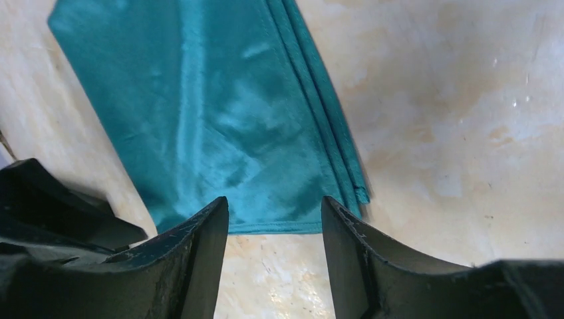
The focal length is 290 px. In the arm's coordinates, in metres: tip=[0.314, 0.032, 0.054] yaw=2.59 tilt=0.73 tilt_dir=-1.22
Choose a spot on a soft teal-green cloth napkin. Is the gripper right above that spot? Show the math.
Soft teal-green cloth napkin: at (200, 70)
Spot straight below the gripper: (310, 173)
Gap right in the picture ≈ -0.086 m
Gap up in the picture ≈ 0.054 m
Picture right, in the arm's axes = (cos(yaw), sin(yaw)) = (cos(2.59), sin(2.59)) = (-0.852, 0.524)
Picture up, in the arm's axes = (-sin(yaw), cos(yaw)) = (-0.524, -0.852)
Move = gap right * picture right + gap up * picture up = -0.086 * (-0.852, 0.524) + 0.054 * (-0.524, -0.852) = (0.045, -0.091) m
Goal = tip + move = (0.314, 0.032) + (0.045, -0.091) = (0.359, -0.059) m
Length of the move = sqrt(0.045^2 + (-0.091)^2) = 0.102 m
Lined up (within 0.02 m)? 0.102 >= 0.02, so no
